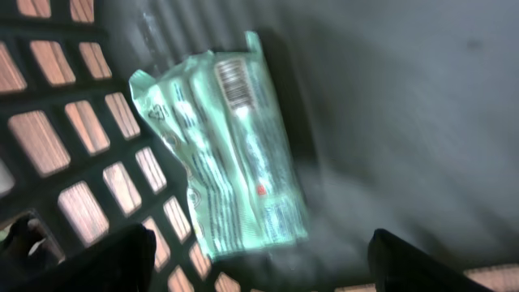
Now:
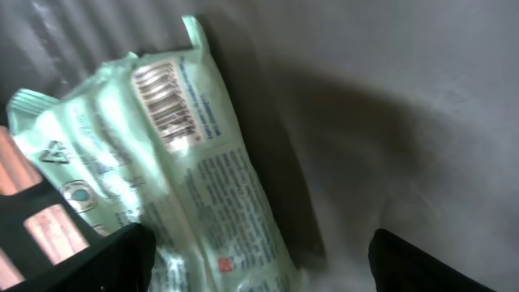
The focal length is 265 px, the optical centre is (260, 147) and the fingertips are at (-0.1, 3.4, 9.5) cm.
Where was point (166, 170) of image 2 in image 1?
[229, 127]
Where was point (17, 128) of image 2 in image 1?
[133, 95]
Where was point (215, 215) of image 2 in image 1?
[258, 157]
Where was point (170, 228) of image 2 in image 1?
[227, 165]
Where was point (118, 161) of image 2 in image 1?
[199, 120]
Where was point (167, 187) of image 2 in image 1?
[229, 138]
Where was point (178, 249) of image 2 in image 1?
[230, 180]
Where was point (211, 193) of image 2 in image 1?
[257, 143]
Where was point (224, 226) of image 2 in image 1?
[263, 164]
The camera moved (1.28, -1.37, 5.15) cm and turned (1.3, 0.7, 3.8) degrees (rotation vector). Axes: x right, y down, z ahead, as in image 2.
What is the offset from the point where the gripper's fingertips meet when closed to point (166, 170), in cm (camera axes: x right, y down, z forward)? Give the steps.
In image 1: (229, 127)
Lens distortion: small
Without the rotation = (229, 127) rotated by (-1.3, -0.7, -3.8) degrees = (225, 135)
Disparity in x = 225 − 166 = 59 px
Pixels from centre = 225 − 260 = -35 px
Depth = (focal length × move right − pixels from centre × move ahead) / disparity = (265 × 1.28 − (-35) × 5.15) / 59 = (339.2 − (-180.25)) / 59 = 519.45 / 59 = 8.8 cm
Right of the camera = (x − centre x) × depth / focal length = (166 − 260) × 8.8 / 265 = -3.1 cm
Down from the camera = (y − centre y) × depth / focal length = (170 − 147) × 8.8 / 265 = 0.8 cm
From the fingertips = (right, down, depth) − fingertips = (-3.1, 0.8, 8.8) − (-0.1, 3.4, 9.5) = (-3.0, -2.6, -0.7) cm
Would closing now pinch that exact spot? no
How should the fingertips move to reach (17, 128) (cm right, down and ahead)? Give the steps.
In image 1: (133, 95)
Lens distortion: small
Without the rotation = (133, 95) rotated by (-1.3, -0.7, -3.8) degrees = (127, 110)
Disparity in x = 127 − 17 = 110 px
Pixels from centre = 127 − 260 = -133 px
Depth = (focal length × move right − pixels from centre × move ahead) / disparity = (265 × 1.28 − (-133) × 5.15) / 110 = (339.2 − (-684.95)) / 110 = 1024.15 / 110 = 9.3 cm
Right of the camera ≈ -8.7 cm
Down from the camera ≈ -0.7 cm
From the fingertips = (right, down, depth) − fingertips = (-8.7, -0.7, 9.3) − (-0.1, 3.4, 9.5) = (-8.6, -4.1, -0.2) cm
Would closing now pinch that exact spot? no
